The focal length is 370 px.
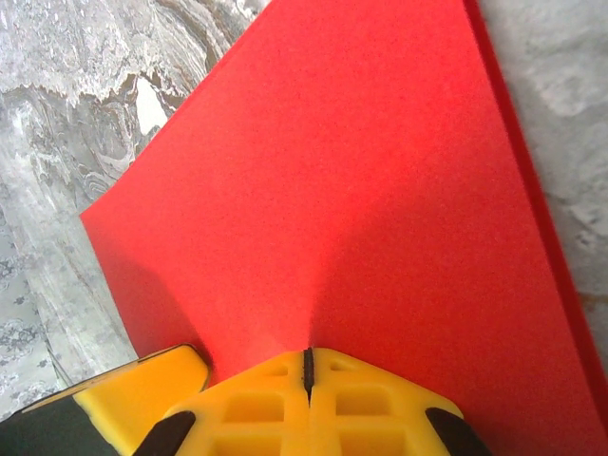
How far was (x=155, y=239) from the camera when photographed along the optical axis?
14.4 cm

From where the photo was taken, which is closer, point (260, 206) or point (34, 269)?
point (260, 206)

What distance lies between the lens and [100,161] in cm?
16.8

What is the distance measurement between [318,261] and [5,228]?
655mm

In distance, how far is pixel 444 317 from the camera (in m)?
0.065

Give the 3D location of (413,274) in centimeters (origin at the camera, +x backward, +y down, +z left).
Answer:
(-6.7, 0.8, -1.9)

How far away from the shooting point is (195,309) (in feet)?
0.448

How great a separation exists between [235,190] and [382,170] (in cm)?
4.6

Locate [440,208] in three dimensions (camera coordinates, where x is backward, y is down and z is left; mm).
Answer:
(-60, -3, -22)

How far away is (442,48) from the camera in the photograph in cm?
5.3

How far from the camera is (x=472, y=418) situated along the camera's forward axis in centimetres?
6.6

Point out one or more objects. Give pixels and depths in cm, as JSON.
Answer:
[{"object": "paper", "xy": [361, 171], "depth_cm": 6.9}]

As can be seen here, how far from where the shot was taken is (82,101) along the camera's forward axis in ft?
0.535

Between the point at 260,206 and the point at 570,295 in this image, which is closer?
the point at 570,295

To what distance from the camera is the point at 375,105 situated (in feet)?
0.205

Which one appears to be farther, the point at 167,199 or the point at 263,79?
the point at 167,199

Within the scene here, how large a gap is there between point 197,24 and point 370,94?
0.179 ft

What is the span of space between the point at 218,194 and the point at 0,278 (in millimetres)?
638
